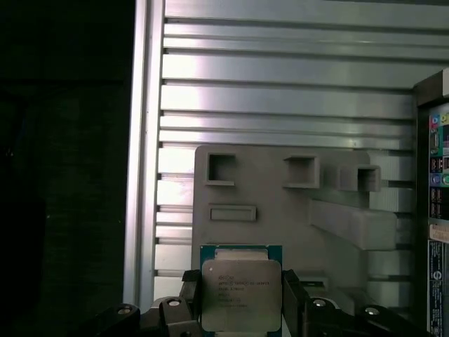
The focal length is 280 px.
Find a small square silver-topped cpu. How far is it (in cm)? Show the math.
Location: (242, 289)
Edge pixels: (203, 295), (281, 295)
Span in the image = 281 - 203 = 78 px
Actual span ≈ 4.1 cm
Depth = focal length · actual span / span in the image = 280 · 4.1 / 78 = 14.7 cm
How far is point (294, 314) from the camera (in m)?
0.122
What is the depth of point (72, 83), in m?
1.166
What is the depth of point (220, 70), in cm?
35.3
